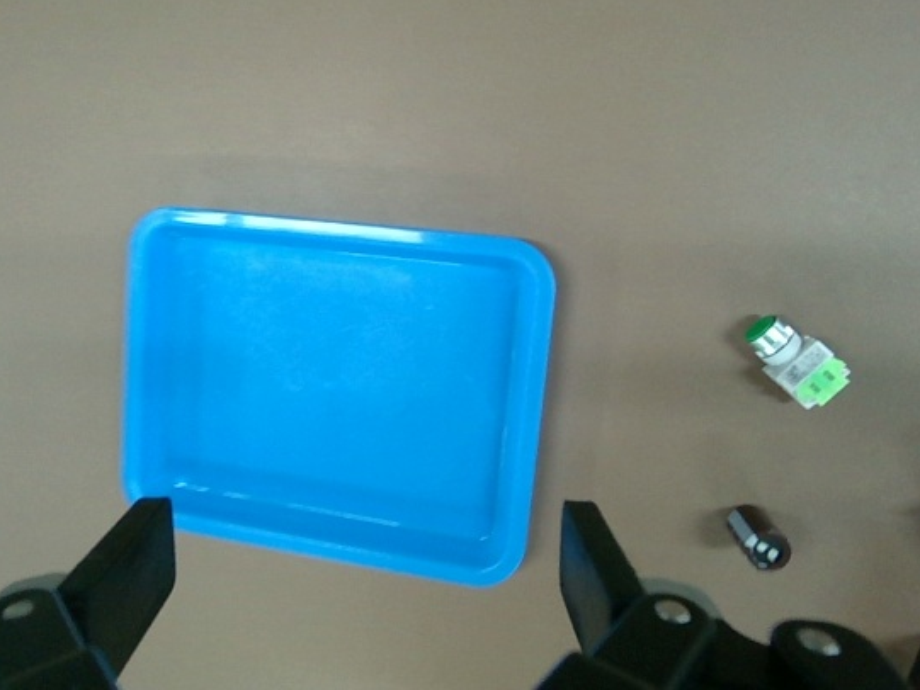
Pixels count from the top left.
1. Gripper needs to face the capacitor at (764, 544). What's the shift across and up/down, in metres?
0.249 to the right, then 0.133 down
2. Suppose you drive the end effector forward by 0.17 m. Would you still come up short of the blue tray at (337, 379)? Answer yes or no.
Yes
3. I need the approach-axis distance from the fingertips to the capacitor at (764, 544). I need it in metres.
0.265
4. Gripper needs to go left or right to reach the blue tray at (337, 379)?
left
